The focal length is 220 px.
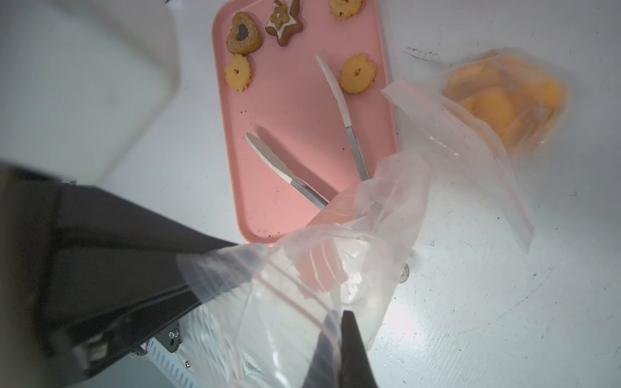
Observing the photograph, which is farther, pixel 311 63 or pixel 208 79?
pixel 208 79

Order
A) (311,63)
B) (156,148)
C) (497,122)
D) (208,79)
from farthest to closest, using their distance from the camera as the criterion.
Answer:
(156,148)
(208,79)
(311,63)
(497,122)

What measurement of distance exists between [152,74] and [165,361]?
424 mm

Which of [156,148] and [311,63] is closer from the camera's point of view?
[311,63]

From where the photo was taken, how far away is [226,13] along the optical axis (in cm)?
30.8

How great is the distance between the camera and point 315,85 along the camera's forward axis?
267 millimetres

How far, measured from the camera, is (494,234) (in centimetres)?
21.5

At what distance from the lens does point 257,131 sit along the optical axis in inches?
11.46

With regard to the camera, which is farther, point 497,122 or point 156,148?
point 156,148

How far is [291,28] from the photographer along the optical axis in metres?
0.269

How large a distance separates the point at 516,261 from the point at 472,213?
5.6 centimetres

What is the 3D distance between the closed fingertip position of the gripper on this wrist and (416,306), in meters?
0.178

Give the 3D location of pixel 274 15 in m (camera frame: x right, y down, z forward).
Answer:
(-0.061, -0.216, 0.270)

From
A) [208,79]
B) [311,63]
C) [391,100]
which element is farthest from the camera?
[208,79]

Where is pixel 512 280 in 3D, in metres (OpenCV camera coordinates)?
(0.183, 0.071, 0.210)

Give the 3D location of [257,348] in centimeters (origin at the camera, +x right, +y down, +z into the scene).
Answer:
(-2.8, 5.9, 9.3)

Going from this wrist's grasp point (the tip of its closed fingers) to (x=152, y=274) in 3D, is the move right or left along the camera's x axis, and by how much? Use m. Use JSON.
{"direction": "left", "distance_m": 0.069}

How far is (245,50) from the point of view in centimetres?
29.1

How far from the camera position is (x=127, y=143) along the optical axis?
1.193 ft

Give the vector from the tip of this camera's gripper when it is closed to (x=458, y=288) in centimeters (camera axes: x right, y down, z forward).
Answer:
(13.3, 3.3, 12.9)

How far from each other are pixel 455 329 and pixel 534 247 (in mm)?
107

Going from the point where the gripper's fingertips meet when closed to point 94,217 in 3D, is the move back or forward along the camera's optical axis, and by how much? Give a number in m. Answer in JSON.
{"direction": "back", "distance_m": 0.019}

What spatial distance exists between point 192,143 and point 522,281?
17.00 inches

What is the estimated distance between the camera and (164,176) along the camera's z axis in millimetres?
341

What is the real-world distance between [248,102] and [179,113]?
12.5cm

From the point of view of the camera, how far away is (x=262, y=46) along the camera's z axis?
0.952 feet

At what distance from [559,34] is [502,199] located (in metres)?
0.150
